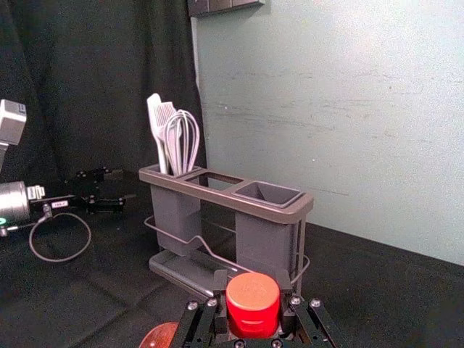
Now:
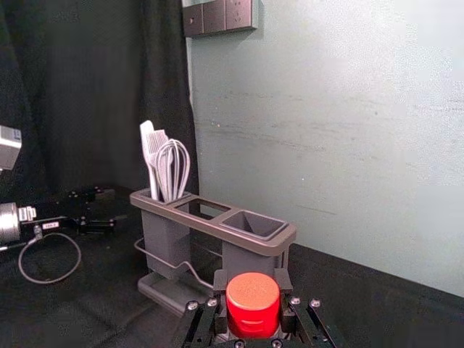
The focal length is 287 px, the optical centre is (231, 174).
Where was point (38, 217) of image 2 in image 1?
[47, 195]
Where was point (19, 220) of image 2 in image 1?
[28, 199]
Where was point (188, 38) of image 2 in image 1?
[193, 18]
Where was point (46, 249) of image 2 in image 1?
[57, 229]
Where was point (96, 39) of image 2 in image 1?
[100, 20]
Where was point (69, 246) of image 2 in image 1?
[80, 226]
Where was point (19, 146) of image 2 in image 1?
[23, 120]
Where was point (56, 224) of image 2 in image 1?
[66, 203]
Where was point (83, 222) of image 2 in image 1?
[92, 201]
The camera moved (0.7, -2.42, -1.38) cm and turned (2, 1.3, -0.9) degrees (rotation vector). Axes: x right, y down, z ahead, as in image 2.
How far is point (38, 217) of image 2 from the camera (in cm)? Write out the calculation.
In image 1: (47, 195)
Lens distortion: small
Without the rotation = (47, 195) rotated by (-2, -1.3, 0.9) degrees = (37, 202)
Shift in y = 202 - 217 = -15 px
Pixels from centre = 202 - 174 = 28 px
Depth = (focal length * move down - pixels from centre * move ahead) / shift = (287 * (-2.42) - 28 * (-1.38)) / (-15) = (-694.54 - (-38.64)) / (-15) = -655.9 / (-15) = 43.7 cm
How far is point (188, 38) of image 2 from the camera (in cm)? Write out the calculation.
In image 1: (193, 18)
Lens distortion: small
Without the rotation = (193, 18) rotated by (-2, -1.3, 0.9) degrees = (189, 30)
Shift in y = 30 - 38 = -8 px, too small to triangulate
Depth by eye ≈ 97.7 cm
